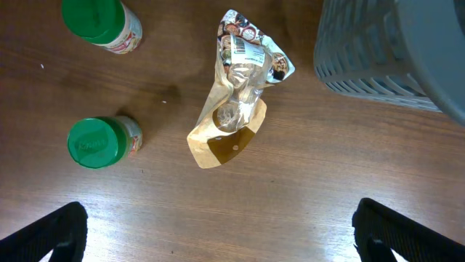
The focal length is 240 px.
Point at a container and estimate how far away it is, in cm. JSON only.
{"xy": [100, 20], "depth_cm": 27.5}
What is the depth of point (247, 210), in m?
0.38
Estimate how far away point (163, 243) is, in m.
0.39
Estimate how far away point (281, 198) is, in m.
0.38
